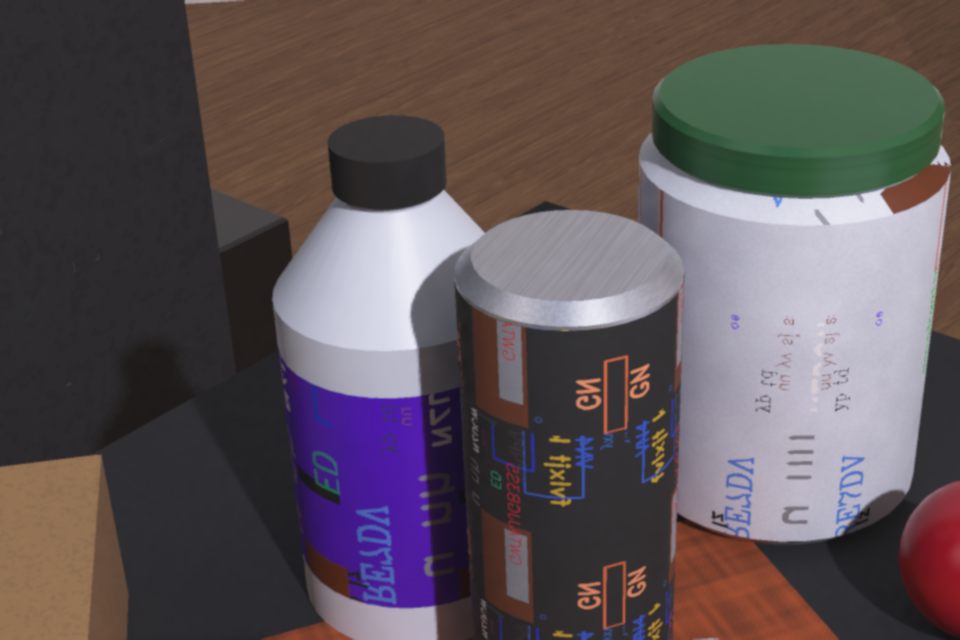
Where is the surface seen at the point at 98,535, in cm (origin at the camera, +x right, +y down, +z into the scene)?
(-10.1, 5.7, 41.4)

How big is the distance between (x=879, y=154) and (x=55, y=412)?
21.93 inches

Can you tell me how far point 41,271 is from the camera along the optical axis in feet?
2.65

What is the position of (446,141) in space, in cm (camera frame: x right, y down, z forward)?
(-6.5, -34.7, 302.7)

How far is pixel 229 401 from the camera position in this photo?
558 millimetres

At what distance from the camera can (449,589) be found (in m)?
0.43

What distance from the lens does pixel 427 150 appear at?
1.284 ft

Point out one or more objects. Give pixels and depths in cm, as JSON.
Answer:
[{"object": "bottle", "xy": [380, 388], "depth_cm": 39.8}]

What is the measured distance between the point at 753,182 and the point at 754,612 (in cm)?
12.6

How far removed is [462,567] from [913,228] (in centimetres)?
15.5

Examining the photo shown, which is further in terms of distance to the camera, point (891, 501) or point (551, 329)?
point (891, 501)

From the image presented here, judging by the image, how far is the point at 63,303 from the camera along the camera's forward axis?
0.83m

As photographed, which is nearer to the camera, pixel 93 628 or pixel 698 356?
pixel 93 628

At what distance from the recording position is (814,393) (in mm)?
441

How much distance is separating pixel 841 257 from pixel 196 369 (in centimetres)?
56.5

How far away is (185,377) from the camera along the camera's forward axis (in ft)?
2.99

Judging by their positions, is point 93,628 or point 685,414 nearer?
point 93,628

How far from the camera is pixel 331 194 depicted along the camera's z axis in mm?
2839
